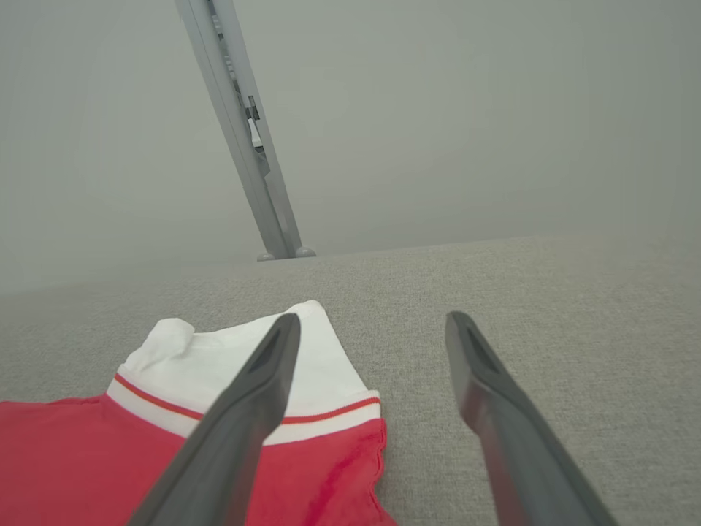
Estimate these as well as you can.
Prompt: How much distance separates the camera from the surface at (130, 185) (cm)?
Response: 65.6 centimetres.

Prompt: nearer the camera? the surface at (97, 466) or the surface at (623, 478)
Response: The surface at (623, 478).

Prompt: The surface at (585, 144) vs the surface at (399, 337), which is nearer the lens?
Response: The surface at (399, 337).

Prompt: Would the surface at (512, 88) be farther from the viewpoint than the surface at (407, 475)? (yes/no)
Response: Yes.

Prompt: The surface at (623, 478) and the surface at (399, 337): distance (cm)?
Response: 13.0 centimetres.

